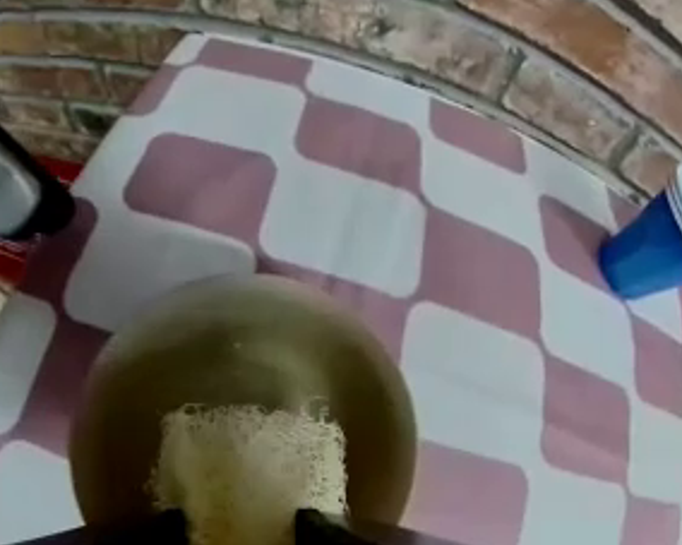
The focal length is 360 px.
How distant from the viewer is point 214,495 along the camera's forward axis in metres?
0.089

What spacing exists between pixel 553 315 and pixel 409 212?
0.377ft

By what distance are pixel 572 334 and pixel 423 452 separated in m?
0.136

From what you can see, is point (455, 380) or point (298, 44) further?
point (298, 44)

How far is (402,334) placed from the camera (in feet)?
0.643

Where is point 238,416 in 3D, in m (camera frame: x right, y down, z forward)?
(-0.030, 0.045, 0.103)

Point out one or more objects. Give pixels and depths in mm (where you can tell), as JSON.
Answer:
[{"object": "olive-gold bowl", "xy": [238, 368]}, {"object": "pink-and-white checked table", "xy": [498, 279], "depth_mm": 231}, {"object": "yellow sponge", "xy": [234, 519], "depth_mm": 87}]

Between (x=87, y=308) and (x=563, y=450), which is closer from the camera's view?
(x=87, y=308)

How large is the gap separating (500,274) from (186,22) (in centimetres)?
31.6

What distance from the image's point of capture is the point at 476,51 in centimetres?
26.6

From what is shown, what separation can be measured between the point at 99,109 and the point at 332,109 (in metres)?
0.299

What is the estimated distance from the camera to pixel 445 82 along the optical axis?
294mm

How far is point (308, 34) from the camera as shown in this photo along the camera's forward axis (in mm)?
277

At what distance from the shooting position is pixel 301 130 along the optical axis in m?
0.242

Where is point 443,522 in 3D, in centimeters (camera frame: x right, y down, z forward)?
(5.7, 12.1, 15.9)

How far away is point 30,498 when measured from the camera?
0.106 meters

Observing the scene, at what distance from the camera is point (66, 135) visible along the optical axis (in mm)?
392

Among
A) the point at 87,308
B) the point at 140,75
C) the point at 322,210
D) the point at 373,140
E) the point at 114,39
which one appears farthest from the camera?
the point at 140,75
